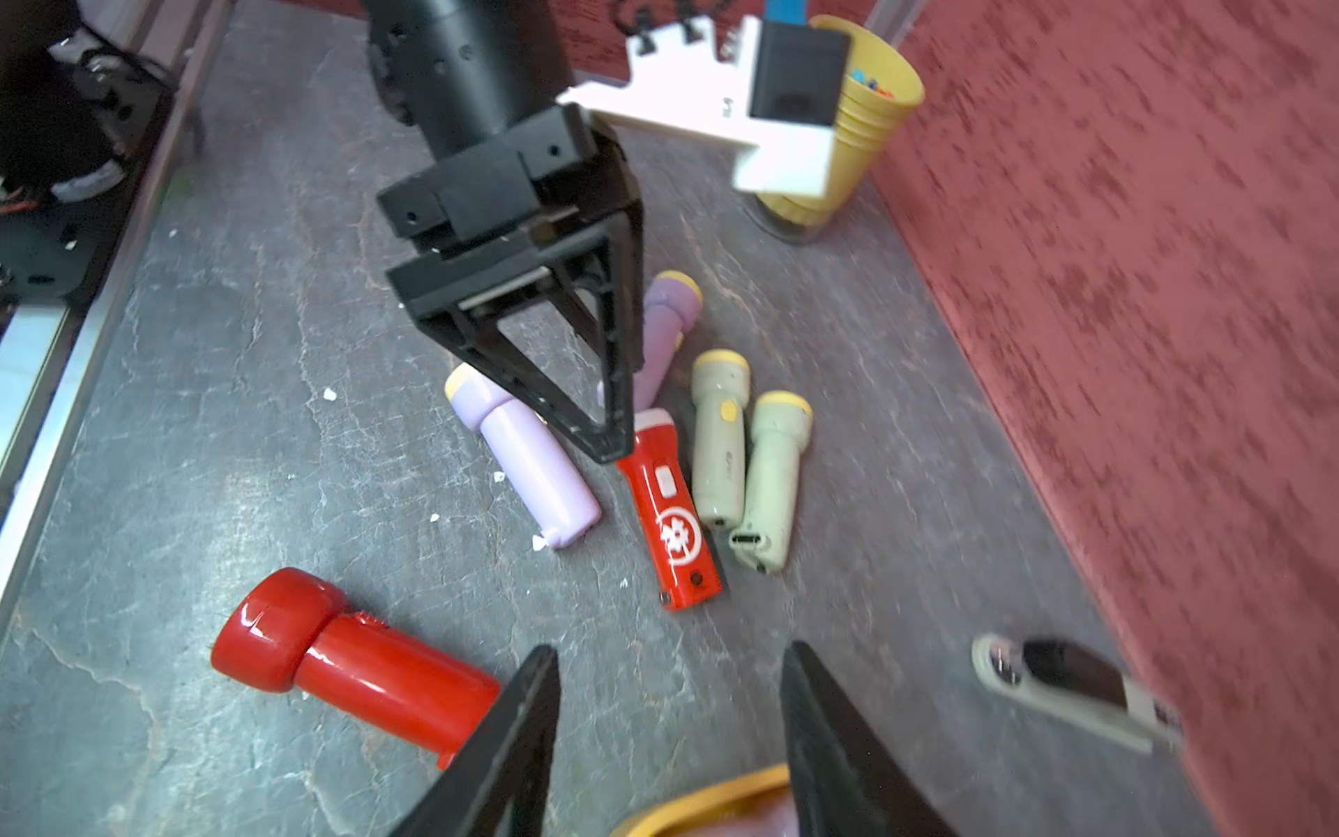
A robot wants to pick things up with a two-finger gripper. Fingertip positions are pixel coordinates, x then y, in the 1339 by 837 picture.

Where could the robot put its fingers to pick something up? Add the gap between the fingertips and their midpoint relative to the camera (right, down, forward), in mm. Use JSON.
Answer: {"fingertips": [[1025, 622], [1115, 760]], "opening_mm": 90, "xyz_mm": [294, 186, 338]}

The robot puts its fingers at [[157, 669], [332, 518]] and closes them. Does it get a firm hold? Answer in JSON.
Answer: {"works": false, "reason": "slips"}

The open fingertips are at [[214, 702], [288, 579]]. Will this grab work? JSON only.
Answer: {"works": false, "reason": "off_balance"}

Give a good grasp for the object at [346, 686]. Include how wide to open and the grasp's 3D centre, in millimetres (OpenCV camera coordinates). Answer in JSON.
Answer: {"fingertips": [[333, 739], [411, 608]], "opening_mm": 59, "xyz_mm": [-144, 122, 237]}

